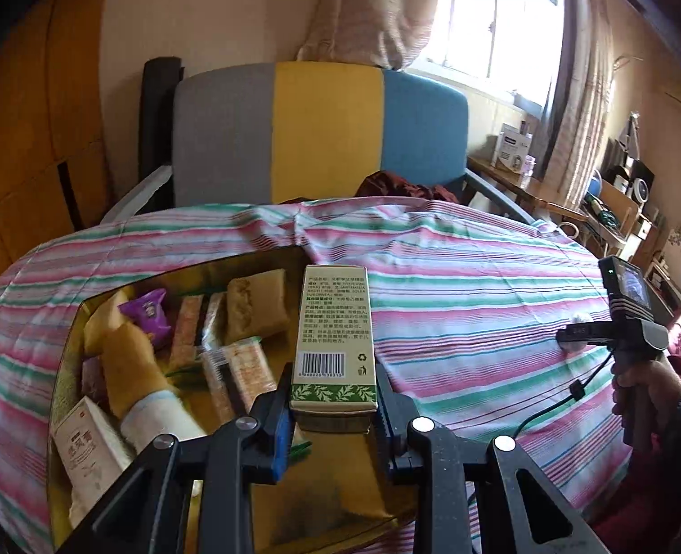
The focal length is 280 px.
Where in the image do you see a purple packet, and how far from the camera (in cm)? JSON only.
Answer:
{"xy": [150, 316], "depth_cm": 22.2}

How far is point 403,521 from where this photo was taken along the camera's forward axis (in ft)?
0.435

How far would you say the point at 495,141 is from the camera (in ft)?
4.041

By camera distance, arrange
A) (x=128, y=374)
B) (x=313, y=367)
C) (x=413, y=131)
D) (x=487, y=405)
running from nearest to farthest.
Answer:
(x=313, y=367) → (x=128, y=374) → (x=487, y=405) → (x=413, y=131)

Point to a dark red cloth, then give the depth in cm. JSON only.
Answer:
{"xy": [402, 187], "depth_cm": 70.7}

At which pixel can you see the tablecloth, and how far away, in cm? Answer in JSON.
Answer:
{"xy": [468, 298], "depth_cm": 35.2}

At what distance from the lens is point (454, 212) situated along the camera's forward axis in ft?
1.744

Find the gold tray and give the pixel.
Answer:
(68, 357)

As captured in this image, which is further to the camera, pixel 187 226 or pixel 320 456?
pixel 187 226

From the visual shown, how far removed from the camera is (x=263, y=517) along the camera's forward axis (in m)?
0.133

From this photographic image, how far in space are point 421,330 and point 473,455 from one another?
0.773 feet

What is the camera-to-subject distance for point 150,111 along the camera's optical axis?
738 millimetres

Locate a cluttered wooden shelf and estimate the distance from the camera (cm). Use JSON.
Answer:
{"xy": [537, 186], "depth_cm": 108.9}

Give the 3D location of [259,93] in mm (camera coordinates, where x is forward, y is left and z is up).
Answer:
(764, 269, 636)

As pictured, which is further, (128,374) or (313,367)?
(128,374)

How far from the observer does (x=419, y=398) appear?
0.730ft

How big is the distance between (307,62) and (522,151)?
1.026 m

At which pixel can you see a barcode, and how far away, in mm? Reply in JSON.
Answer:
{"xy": [324, 365], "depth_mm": 94}

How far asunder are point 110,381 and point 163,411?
0.063m

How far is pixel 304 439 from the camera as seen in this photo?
0.176m

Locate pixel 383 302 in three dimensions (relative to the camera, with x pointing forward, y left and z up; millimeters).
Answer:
(320, -51, -29)

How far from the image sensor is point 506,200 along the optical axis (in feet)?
2.644

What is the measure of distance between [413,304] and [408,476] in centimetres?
27.6
